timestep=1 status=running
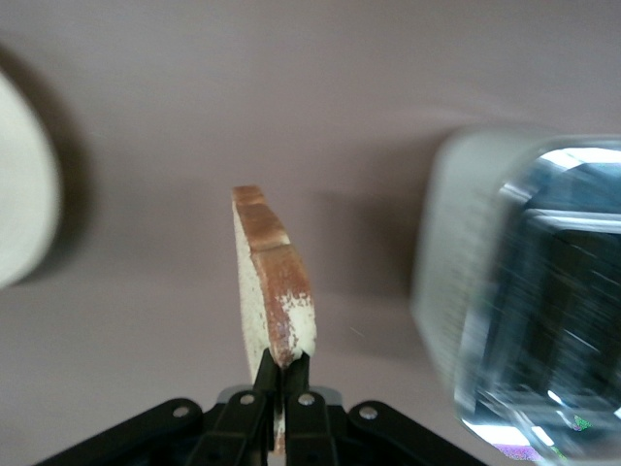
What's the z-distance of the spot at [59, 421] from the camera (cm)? 54.1 centimeters
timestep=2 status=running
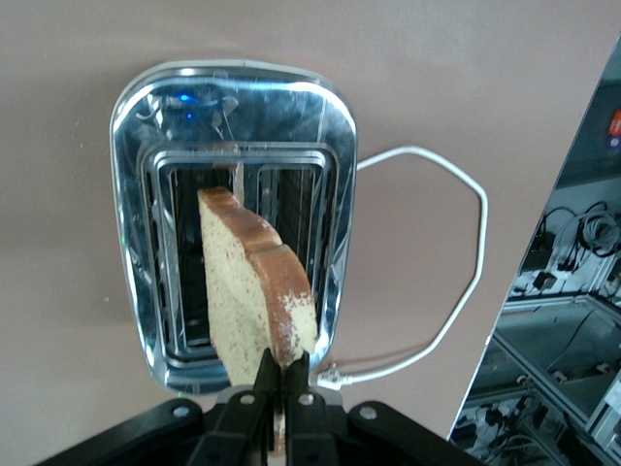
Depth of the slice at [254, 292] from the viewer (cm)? 15.9 centimeters
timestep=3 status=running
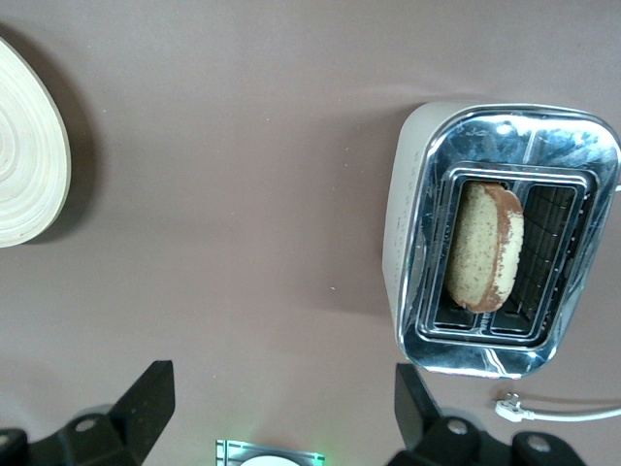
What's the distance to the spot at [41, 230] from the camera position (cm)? 49.9 centimeters
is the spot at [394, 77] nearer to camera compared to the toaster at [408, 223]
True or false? False
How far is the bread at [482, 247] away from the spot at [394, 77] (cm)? 24.1 centimeters
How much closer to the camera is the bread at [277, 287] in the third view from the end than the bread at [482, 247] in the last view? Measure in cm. 14.8 centimeters
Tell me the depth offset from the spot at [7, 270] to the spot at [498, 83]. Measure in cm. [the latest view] -14.3 centimeters
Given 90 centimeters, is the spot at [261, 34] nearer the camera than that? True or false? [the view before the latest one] True
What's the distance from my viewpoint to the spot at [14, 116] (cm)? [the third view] 46.2 centimeters
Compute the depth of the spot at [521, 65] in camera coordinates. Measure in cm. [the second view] 45.9 centimeters
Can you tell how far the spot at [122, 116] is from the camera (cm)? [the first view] 40.0 centimeters
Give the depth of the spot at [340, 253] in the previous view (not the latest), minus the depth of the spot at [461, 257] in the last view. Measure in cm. -5.1 centimeters
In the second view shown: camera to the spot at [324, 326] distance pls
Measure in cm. 30.7 centimeters
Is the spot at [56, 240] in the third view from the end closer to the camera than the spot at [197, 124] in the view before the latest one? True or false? False
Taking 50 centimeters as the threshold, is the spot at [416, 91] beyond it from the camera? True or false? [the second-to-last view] False
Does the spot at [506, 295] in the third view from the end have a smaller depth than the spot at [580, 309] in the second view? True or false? True
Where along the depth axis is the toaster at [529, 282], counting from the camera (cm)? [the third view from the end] 26.0 centimeters
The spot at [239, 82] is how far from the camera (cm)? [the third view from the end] 38.6 centimeters
